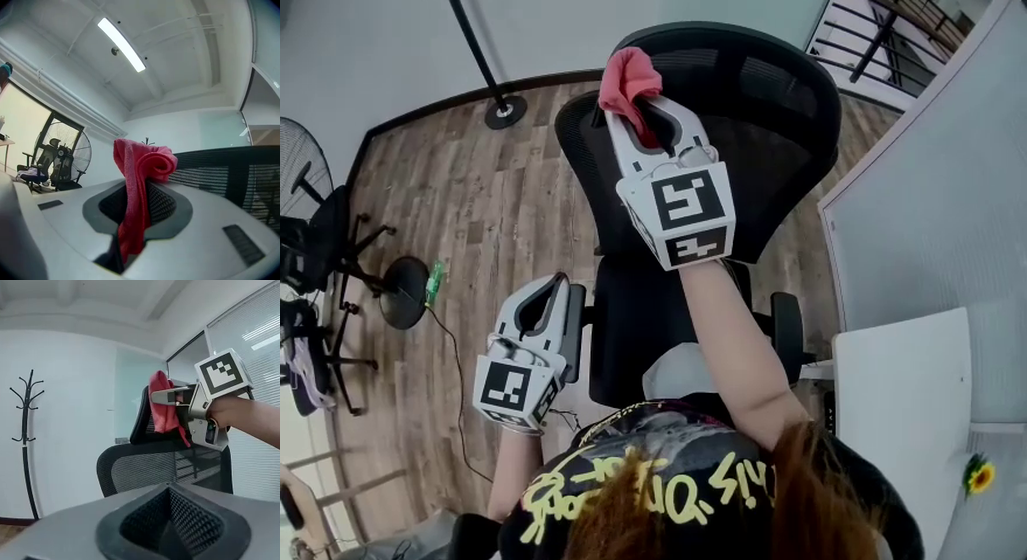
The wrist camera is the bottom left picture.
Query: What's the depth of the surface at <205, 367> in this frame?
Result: 16.9 cm
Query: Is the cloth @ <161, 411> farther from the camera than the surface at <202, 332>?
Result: nope
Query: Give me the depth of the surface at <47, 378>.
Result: 144.3 cm
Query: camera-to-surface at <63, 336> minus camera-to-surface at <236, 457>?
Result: 54.7 cm
